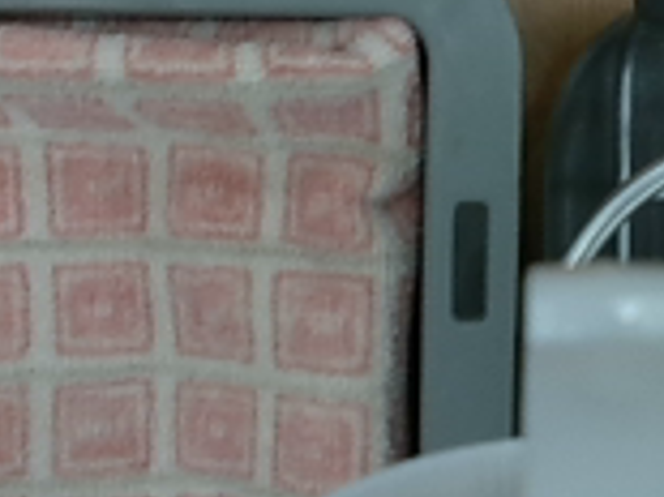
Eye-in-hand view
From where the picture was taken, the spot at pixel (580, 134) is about 0.304 meters away.
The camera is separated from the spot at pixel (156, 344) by 0.252 meters.
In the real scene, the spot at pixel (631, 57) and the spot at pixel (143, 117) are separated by 0.106 meters, point to point.
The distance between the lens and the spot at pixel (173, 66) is 0.217 meters.
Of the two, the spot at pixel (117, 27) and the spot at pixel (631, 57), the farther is the spot at pixel (631, 57).
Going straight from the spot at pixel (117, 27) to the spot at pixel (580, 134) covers 0.120 meters.
